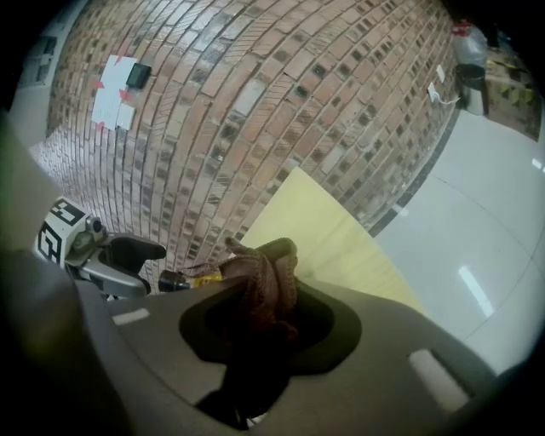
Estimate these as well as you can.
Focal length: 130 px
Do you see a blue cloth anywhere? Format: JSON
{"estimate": false}
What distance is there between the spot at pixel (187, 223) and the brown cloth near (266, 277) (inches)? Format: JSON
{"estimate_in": 24}
